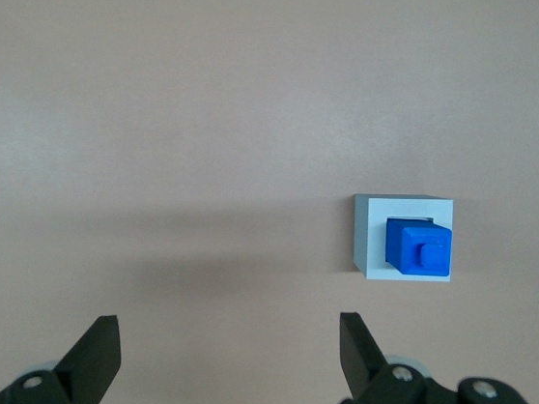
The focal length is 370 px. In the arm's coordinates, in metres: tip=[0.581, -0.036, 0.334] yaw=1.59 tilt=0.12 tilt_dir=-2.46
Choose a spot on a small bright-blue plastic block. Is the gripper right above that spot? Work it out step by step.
Small bright-blue plastic block: pixel (418, 245)
Going straight down, the gripper lands at: (270, 214)
Gap right in the picture ≈ 0.147 m
Gap up in the picture ≈ -0.015 m
Picture right, in the arm's axes = (cos(yaw), sin(yaw)) = (cos(1.59), sin(1.59)) = (-0.019, 1.000)
Picture up, in the arm's axes = (-sin(yaw), cos(yaw)) = (-1.000, -0.019)
Move = gap right · picture right + gap up · picture up = 0.147 · (-0.019, 1.000) + (-0.015) · (-1.000, -0.019) = (0.012, 0.147) m
Goal = tip + move = (0.581, -0.036) + (0.012, 0.147) = (0.593, 0.111) m
Distance to move = √(0.012² + 0.147²) = 0.147 m
Lined up (within 0.02 m)? 0.147 ≥ 0.02, so no
